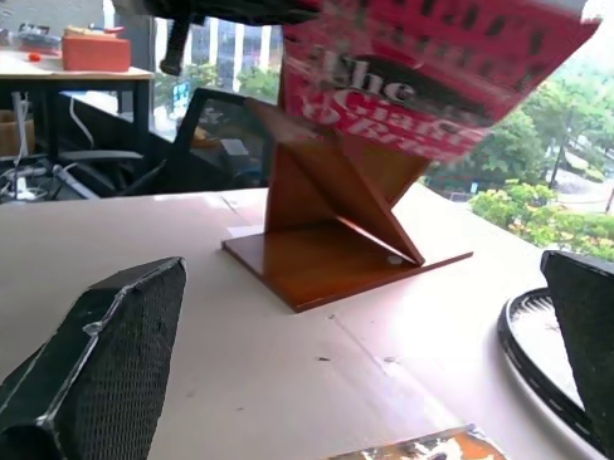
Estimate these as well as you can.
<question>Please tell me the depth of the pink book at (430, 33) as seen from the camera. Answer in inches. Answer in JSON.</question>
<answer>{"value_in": 10.9}</answer>
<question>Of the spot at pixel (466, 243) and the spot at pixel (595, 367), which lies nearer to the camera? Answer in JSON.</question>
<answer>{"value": "spot at pixel (595, 367)"}</answer>
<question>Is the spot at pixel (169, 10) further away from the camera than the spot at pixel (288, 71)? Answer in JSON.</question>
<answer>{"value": false}</answer>
